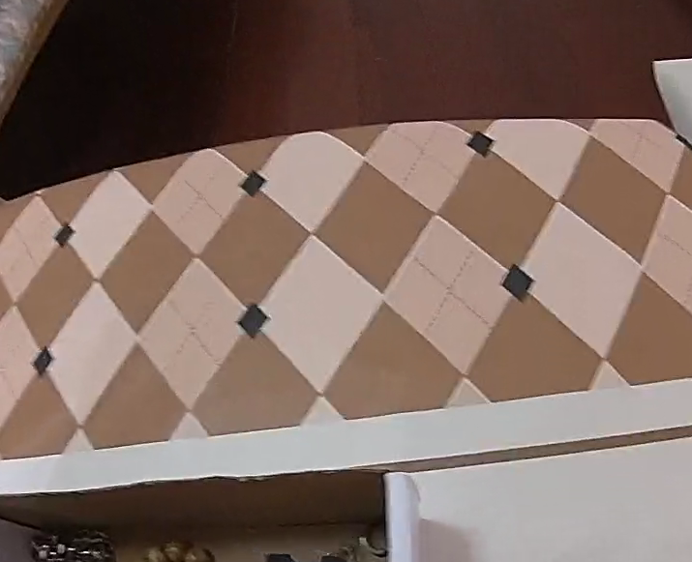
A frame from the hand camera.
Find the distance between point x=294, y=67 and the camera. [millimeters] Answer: about 1084 mm
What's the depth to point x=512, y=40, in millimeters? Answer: about 1031 mm
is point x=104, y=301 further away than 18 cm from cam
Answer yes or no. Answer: yes
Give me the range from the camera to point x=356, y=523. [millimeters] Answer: about 215 mm
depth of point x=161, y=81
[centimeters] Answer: about 115.2 cm
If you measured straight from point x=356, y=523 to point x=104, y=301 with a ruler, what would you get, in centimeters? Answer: about 17.9 cm
